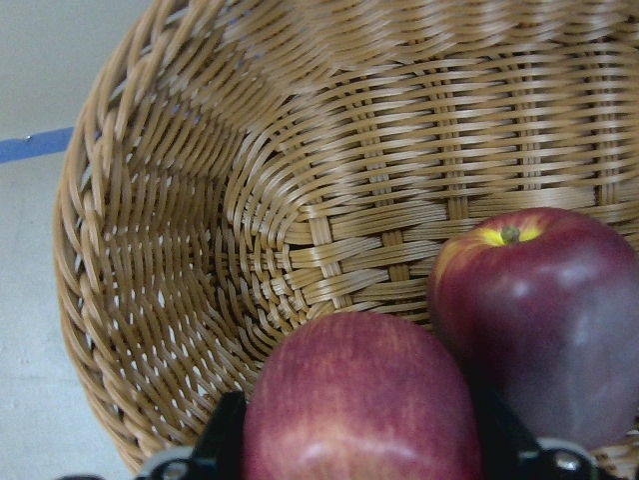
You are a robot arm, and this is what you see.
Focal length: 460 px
the apple at [360, 397] separation from fingertips: 3.8 centimetres.
